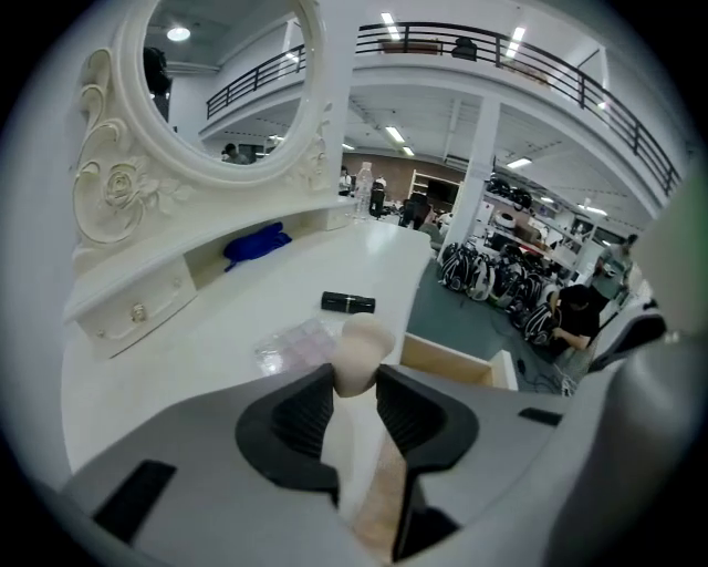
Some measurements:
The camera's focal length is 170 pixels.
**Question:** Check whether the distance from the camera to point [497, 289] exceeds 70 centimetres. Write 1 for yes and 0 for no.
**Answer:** 1

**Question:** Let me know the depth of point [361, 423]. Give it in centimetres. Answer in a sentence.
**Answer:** From the viewpoint of this photo, point [361, 423] is 11.9 centimetres away.

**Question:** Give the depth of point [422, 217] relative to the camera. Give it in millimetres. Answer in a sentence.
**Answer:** Looking through the camera, point [422, 217] is about 2840 millimetres away.

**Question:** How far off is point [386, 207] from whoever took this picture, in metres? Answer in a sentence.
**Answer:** Point [386, 207] appears at a camera distance of 4.348 metres.

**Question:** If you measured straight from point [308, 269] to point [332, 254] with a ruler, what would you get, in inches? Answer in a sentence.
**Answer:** Point [332, 254] lies at a distance from point [308, 269] of about 3.4 inches.

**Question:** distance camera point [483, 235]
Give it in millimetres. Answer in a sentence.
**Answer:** Point [483, 235] has a depth from the camera of 2515 millimetres.

